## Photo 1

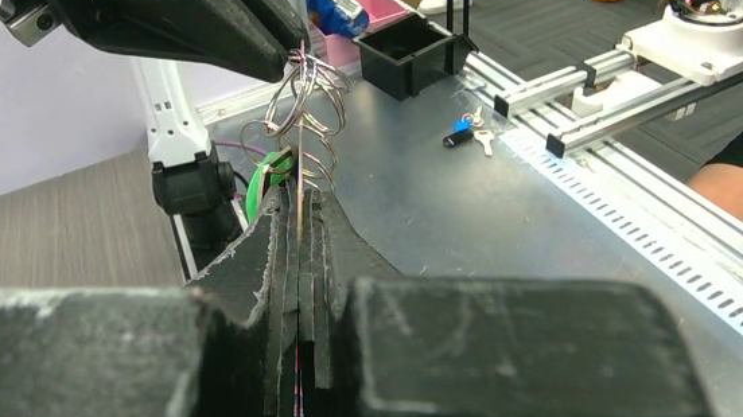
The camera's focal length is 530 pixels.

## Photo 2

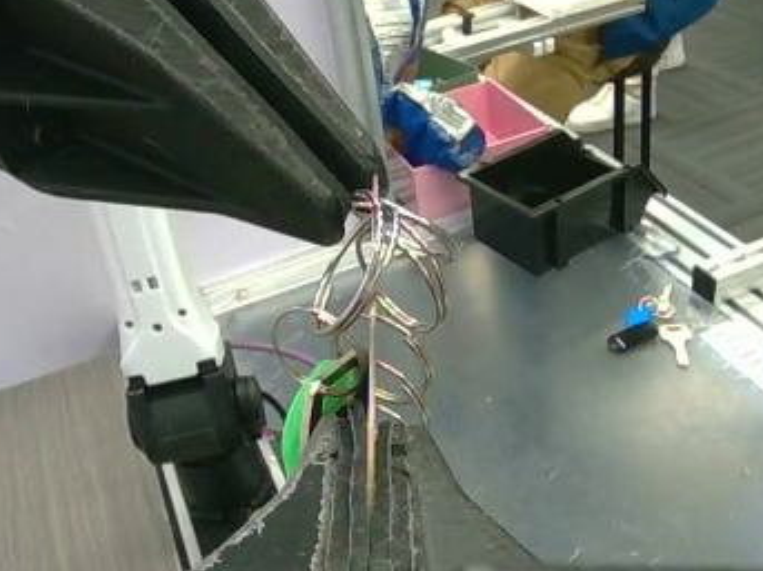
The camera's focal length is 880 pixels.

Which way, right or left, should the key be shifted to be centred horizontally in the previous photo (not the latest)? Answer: left
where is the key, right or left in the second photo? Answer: right
